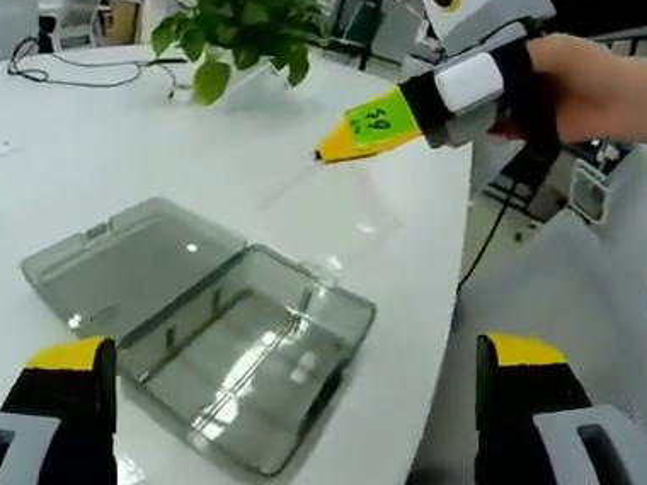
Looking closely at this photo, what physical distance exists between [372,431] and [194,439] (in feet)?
0.40

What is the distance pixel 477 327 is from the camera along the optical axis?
325 millimetres

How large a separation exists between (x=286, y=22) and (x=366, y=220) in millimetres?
396

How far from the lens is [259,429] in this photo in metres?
0.21

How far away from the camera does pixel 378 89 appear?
4.453 feet

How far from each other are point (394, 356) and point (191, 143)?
1.361 ft

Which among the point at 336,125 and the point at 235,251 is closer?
the point at 235,251

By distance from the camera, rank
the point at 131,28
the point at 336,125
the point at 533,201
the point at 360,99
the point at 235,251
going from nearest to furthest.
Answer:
1. the point at 235,251
2. the point at 336,125
3. the point at 360,99
4. the point at 533,201
5. the point at 131,28

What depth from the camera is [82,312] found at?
20.0cm

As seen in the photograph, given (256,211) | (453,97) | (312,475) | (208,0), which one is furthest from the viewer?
(208,0)

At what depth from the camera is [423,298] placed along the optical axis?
0.37 metres

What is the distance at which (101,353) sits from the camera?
0.294 feet

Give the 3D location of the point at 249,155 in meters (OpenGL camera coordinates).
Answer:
(-0.113, 0.132, -0.527)

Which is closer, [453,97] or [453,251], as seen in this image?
[453,97]

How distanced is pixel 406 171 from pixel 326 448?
1.786 feet

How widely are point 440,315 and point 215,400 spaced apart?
9.26 inches

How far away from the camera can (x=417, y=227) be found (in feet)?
1.61

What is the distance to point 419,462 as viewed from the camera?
0.23 m

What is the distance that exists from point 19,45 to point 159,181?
596 mm

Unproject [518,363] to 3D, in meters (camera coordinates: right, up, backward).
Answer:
(0.057, -0.037, -0.090)

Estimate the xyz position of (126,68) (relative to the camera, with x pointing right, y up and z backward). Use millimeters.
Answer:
(-509, 436, -745)

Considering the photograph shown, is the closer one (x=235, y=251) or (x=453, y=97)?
(x=453, y=97)

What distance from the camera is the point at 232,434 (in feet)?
0.66
